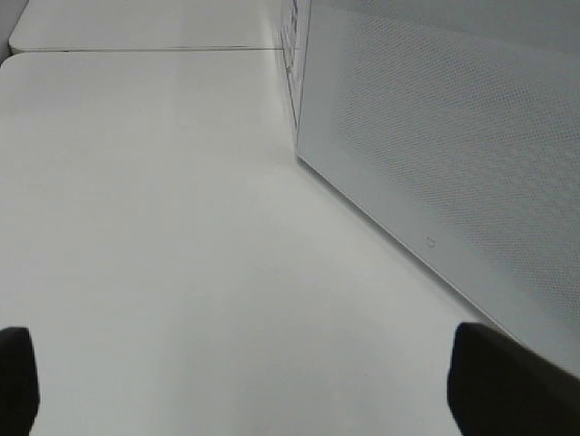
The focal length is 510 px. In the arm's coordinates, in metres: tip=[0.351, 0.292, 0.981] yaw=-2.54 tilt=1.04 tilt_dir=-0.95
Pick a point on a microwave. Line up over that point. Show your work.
Microwave: pixel (435, 106)
Where the gripper would land: below the image
Error right in the image ≈ 0.133 m
Error up in the image ≈ 0.239 m
Image right, in the arm's axes = (cos(yaw), sin(yaw)) = (cos(-2.54), sin(-2.54)) = (-0.824, -0.566)
Image up, in the arm's axes = (-sin(yaw), cos(yaw)) = (0.566, -0.824)
Move = error right * image right + error up * image up = 0.133 * (-0.824, -0.566) + 0.239 * (0.566, -0.824) = (0.026, -0.272) m
Goal = tip + move = (0.351, 0.292) + (0.026, -0.272) = (0.377, 0.020) m
Distance to move = sqrt(0.026^2 + (-0.272)^2) = 0.273 m
Already lined up (within 0.02 m)? 0.273 >= 0.02, so no
